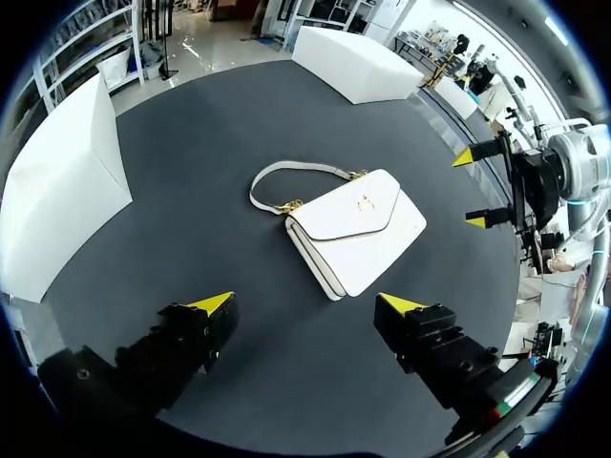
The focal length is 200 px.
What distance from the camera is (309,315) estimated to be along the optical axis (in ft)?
0.859

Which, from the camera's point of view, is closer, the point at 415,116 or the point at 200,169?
the point at 200,169

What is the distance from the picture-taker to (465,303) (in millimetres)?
349

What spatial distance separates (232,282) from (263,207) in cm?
12.0

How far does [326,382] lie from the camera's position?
22.8cm

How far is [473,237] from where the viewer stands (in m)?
0.445

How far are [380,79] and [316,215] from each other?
0.459 meters

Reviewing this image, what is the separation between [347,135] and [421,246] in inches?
11.50

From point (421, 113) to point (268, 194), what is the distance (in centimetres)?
78.0

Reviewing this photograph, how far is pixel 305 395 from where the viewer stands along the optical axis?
0.699ft

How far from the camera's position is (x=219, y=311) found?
0.290 ft

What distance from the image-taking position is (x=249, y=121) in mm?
362

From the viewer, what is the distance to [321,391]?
22.0 cm

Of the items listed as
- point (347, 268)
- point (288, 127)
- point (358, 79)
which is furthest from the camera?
point (358, 79)

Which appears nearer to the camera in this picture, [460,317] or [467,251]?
[460,317]

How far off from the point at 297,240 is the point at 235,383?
8.74 inches

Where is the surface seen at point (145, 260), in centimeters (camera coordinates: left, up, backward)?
(22.9, -4.6, -22.1)

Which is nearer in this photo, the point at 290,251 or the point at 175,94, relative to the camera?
the point at 290,251

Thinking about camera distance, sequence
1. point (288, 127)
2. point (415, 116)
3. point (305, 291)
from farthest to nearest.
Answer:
point (415, 116), point (288, 127), point (305, 291)

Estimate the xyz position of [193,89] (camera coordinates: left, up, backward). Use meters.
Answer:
(0.285, 0.354, -0.366)

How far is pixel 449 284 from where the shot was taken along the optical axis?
1.155ft

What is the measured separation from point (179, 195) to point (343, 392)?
1.297 feet

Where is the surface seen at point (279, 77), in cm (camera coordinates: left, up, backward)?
(7.4, 43.1, -46.1)
